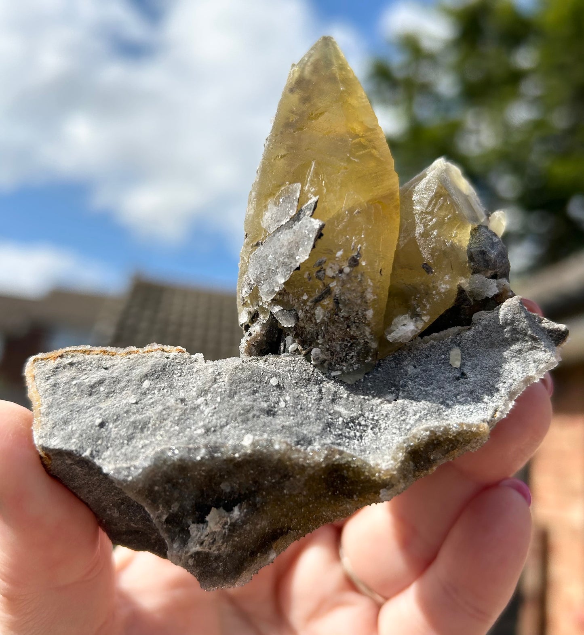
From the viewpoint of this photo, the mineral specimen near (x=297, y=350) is 15 cm away.
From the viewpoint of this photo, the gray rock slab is 13 cm away.
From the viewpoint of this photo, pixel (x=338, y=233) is 14 cm away.
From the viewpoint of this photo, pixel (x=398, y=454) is 13 cm away.
